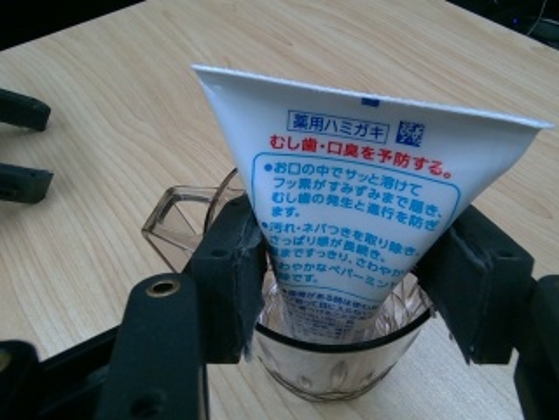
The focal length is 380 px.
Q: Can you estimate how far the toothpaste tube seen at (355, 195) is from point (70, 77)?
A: Approximately 13.9 in
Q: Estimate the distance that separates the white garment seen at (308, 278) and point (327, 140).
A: Not in view
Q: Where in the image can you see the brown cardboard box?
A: Not found
